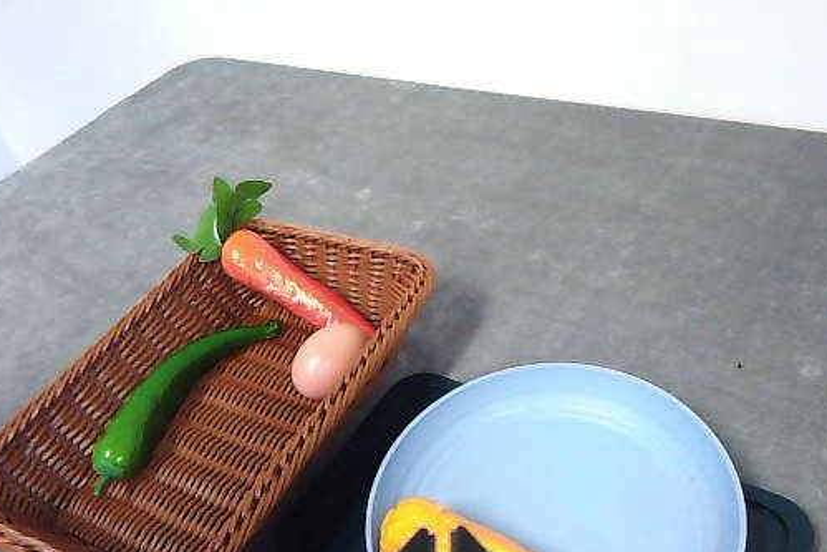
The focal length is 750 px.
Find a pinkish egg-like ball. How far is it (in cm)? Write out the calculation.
Pixel: (328, 360)
Endpoints: (298, 392), (353, 325)
Size in the image = √((353 - 298)² + (392 - 325)²) = 87 px
Physical size ≈ 5.6 cm
Depth = focal length · physical size / size in the image = 750 · 5.6 / 87 = 48.3 cm
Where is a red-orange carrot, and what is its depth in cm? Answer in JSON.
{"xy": [294, 280], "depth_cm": 53.5}
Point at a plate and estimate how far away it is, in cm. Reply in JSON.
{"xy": [575, 489], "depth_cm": 43.1}
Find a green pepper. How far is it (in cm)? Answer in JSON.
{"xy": [168, 401], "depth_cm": 50.0}
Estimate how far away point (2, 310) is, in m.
0.661
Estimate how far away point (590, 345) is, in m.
0.519
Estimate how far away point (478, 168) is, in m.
0.699
